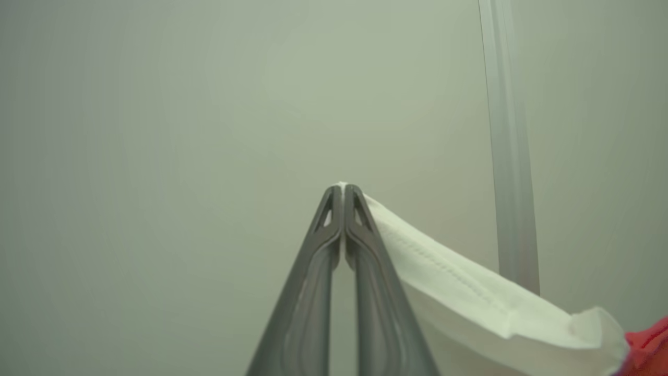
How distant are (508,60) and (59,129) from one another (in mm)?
701

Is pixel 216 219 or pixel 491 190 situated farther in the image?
pixel 491 190

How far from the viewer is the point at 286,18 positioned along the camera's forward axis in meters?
0.41

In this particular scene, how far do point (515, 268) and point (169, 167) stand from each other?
537 mm

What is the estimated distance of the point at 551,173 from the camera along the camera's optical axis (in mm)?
422

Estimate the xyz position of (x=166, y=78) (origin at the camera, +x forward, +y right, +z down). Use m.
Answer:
(0.382, -0.253, -0.156)

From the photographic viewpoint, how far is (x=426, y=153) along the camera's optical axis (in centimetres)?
40.3

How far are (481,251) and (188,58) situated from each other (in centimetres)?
54.4

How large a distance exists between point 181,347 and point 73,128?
0.33 metres

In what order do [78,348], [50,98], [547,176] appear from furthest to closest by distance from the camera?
[547,176], [50,98], [78,348]

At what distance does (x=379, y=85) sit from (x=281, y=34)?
0.18m

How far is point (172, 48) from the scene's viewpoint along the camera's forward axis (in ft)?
1.27

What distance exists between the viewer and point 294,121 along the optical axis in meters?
0.38

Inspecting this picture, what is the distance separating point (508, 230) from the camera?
0.40 m

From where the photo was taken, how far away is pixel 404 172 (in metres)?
0.39

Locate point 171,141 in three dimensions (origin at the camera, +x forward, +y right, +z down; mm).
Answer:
(349, -223, -54)

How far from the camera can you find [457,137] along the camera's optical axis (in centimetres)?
41.5

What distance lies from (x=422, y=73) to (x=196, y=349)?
20.32 inches

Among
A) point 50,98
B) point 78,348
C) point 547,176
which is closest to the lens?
point 78,348

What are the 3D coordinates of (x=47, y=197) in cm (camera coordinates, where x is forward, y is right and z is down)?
(30.9, -36.6, 2.2)

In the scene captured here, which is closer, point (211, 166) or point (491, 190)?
point (211, 166)

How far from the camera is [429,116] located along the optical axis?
0.41 meters

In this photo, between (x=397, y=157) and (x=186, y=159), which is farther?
(x=397, y=157)
